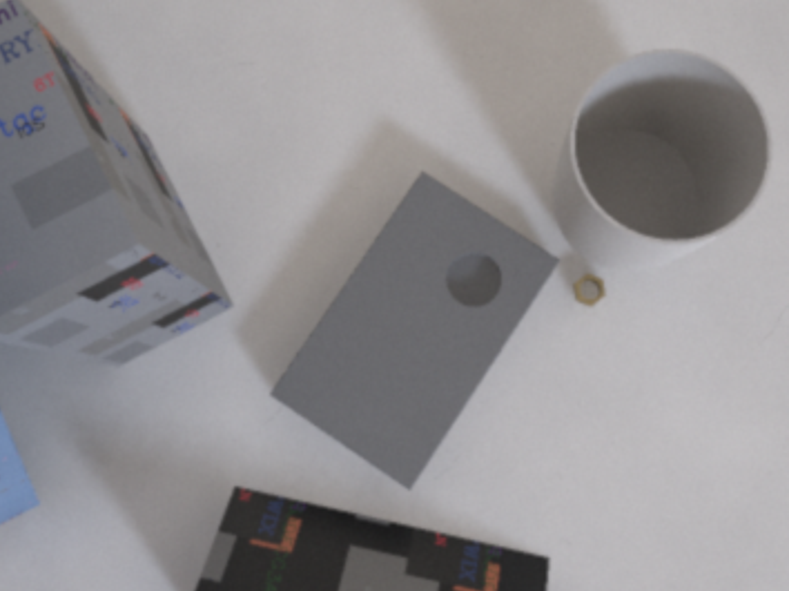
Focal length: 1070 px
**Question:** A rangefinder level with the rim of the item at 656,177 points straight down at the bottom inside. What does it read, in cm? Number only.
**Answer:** 6.8

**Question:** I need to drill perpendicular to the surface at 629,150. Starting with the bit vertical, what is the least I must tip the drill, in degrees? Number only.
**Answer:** 0

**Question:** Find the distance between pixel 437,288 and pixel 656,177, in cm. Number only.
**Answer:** 8.5

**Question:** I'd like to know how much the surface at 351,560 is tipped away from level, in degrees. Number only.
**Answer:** 41

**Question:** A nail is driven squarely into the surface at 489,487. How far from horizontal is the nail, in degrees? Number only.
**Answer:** 90

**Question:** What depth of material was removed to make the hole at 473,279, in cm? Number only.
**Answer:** 0.6

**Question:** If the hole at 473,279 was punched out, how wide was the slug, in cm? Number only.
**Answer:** 1.8

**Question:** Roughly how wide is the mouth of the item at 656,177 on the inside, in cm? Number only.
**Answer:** 5.4

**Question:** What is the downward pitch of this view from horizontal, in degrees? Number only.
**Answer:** 83

